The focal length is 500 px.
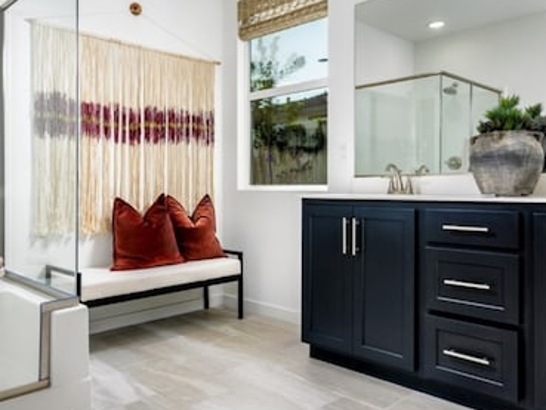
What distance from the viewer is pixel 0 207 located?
8.10 feet

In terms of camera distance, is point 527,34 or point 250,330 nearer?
point 527,34

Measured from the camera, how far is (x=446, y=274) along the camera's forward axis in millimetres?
2446

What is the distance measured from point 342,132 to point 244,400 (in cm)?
181

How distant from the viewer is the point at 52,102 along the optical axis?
249 cm

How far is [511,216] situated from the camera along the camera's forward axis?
2237mm

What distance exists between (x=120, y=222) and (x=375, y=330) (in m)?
1.77

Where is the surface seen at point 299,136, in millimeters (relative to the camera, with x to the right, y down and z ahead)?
(200, -532, 3824)

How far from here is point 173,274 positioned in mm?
3242

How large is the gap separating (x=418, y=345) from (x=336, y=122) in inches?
61.0

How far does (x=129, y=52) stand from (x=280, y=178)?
1.50m

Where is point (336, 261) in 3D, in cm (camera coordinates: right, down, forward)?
(35, 31, 285)

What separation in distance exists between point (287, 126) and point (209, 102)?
0.71 meters

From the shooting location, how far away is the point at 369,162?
3238 millimetres

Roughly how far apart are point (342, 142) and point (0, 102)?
6.92 ft

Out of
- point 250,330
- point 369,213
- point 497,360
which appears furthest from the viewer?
point 250,330

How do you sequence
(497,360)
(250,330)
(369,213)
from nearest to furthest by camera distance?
(497,360) → (369,213) → (250,330)

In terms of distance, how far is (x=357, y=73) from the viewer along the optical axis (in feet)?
10.7

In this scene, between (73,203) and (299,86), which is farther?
(299,86)

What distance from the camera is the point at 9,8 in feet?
8.29

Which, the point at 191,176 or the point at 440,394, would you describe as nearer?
the point at 440,394

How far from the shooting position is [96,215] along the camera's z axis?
3368mm

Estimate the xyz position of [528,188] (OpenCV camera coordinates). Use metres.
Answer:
(1.19, -0.08, 2.42)
